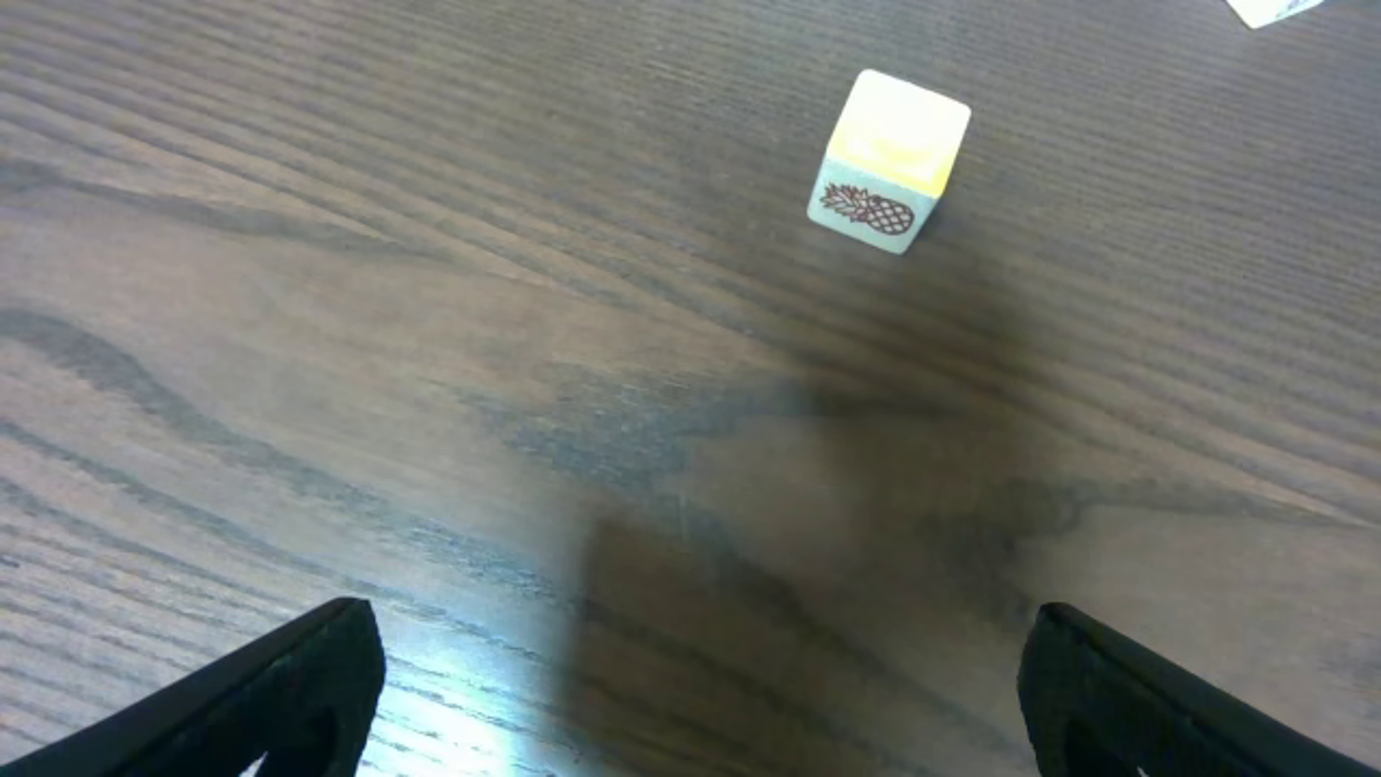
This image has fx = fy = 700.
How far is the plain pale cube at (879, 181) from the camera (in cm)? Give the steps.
Actual size ≈ 4.0 cm
Edge pixels: (857, 239), (918, 86)
Apparent size = √((918 - 857)² + (239 - 86)²) = 165 px
Distance = focal length · actual size / apparent size = 700 · 4.0 / 165 = 17.0 cm
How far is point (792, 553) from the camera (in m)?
0.171
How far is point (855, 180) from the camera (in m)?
0.174
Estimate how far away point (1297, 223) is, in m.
0.203
